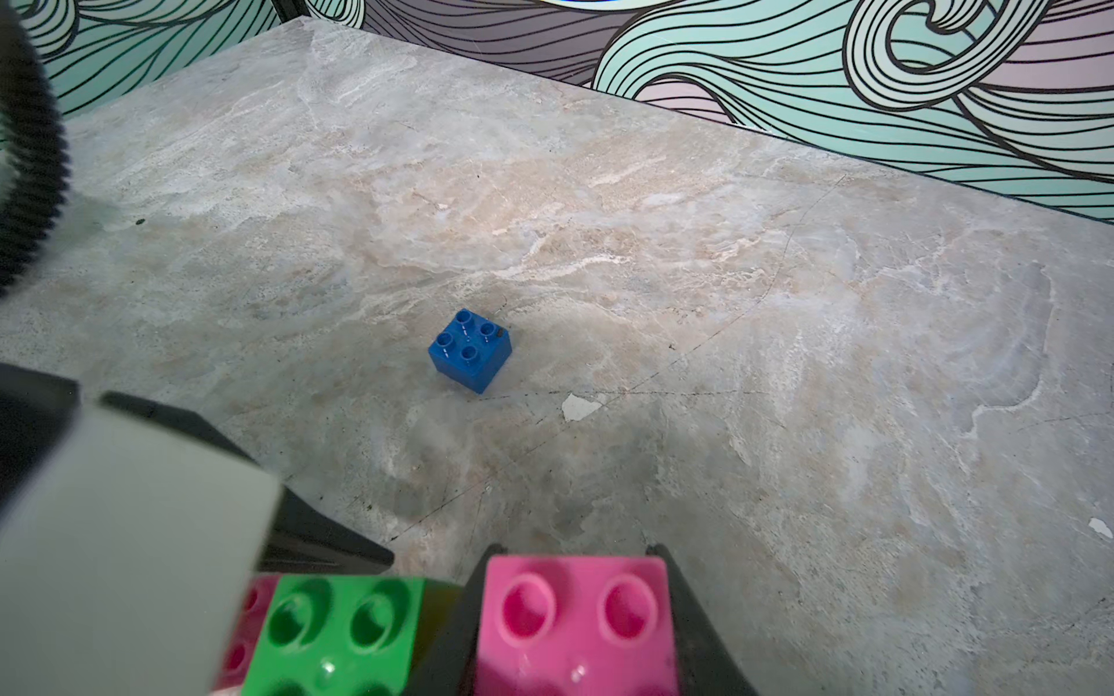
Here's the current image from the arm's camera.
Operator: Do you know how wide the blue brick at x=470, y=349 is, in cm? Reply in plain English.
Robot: The width across the blue brick at x=470, y=349 works out to 3.6 centimeters.
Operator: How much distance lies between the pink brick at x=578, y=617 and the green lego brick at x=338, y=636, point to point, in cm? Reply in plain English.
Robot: From the pink brick at x=578, y=617 to the green lego brick at x=338, y=636 it is 5.1 centimeters.
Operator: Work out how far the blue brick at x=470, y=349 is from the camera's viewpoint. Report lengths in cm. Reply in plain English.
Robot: The depth at the blue brick at x=470, y=349 is 21.1 centimeters.
